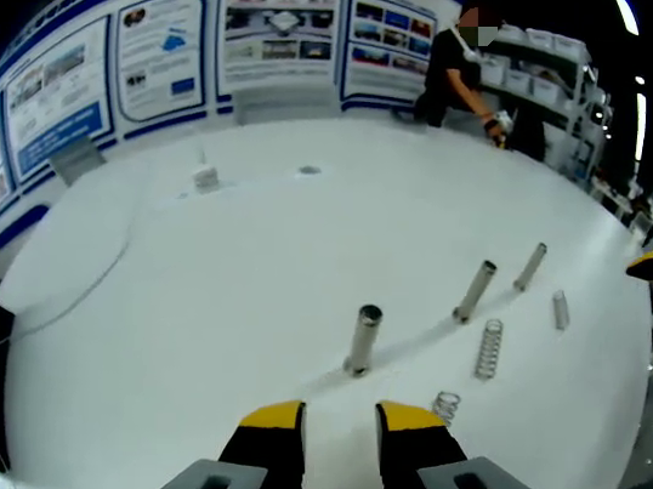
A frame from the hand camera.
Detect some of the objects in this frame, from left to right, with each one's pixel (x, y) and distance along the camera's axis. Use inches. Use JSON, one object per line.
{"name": "small white device", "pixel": [205, 178], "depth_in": 12.3}
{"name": "metal cylindrical pin", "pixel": [357, 362], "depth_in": 5.9}
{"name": "metal coil spring", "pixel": [446, 404], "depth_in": 5.7}
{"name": "metal cylindrical pin", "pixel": [487, 269], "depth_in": 6.2}
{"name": "metal coil spring", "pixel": [488, 357], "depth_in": 6.6}
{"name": "metal cylindrical pin", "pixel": [537, 257], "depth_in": 7.9}

